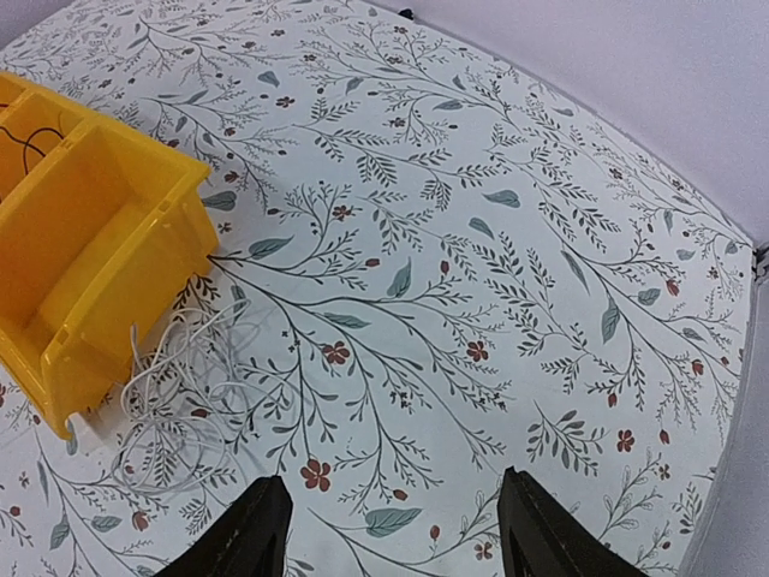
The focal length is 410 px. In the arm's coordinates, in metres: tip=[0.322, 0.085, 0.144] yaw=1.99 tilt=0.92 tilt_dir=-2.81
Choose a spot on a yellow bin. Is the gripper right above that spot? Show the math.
Yellow bin: at (108, 231)
Spot straight below the gripper: (366, 486)
Offset right in the picture ~ -0.203 m
Offset up in the picture ~ 0.167 m
Picture right, in the arm's axes = (cos(yaw), sin(yaw)) = (cos(1.99), sin(1.99)) = (-0.407, 0.913)
Picture up, in the arm's axes = (-sin(yaw), cos(yaw)) = (-0.913, -0.407)
Move = offset right * picture right + offset up * picture up = -0.203 * (-0.407, 0.913) + 0.167 * (-0.913, -0.407) = (-0.070, -0.253) m
Goal = tip + move = (0.322, 0.085) + (-0.070, -0.253) = (0.252, -0.168) m
Distance to move = sqrt((-0.070)**2 + (-0.253)**2) = 0.263 m
Lined up (within 0.02 m)? 0.263 >= 0.02, so no
